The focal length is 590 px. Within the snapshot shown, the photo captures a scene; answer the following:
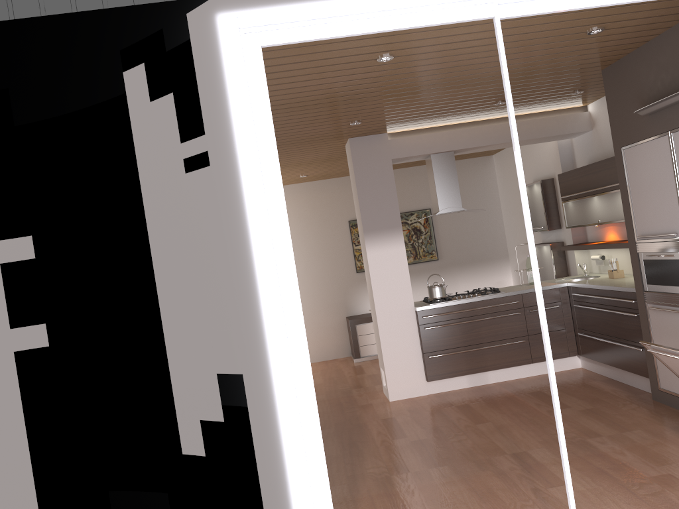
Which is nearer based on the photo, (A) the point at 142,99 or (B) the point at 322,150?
(A) the point at 142,99

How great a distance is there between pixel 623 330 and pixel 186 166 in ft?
13.9

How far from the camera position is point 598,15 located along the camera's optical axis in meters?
3.42

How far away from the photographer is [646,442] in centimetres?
392

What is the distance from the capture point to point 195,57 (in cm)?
243

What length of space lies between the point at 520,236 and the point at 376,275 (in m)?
3.43

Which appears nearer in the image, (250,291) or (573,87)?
(250,291)

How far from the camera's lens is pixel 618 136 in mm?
4662

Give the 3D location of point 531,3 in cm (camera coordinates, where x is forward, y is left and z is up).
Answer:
(260, -85, 111)

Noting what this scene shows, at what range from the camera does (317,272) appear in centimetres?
885

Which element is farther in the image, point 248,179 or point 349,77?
point 349,77

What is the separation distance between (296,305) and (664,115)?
3.15 meters

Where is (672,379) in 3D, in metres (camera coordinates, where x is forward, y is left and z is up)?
(4.47, -2.53, -0.95)

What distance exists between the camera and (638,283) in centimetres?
471

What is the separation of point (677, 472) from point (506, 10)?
2.77 m

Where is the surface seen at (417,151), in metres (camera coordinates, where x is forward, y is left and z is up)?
(6.00, -0.80, 1.05)

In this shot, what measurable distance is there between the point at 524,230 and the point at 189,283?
6.75 metres

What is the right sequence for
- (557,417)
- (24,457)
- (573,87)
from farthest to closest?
(573,87) → (557,417) → (24,457)

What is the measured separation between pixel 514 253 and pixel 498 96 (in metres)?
4.15

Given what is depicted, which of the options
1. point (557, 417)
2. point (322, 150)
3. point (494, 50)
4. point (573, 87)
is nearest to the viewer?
point (557, 417)

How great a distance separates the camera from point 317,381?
24.5 feet

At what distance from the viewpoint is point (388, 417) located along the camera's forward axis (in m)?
5.40

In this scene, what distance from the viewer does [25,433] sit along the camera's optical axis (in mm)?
2362
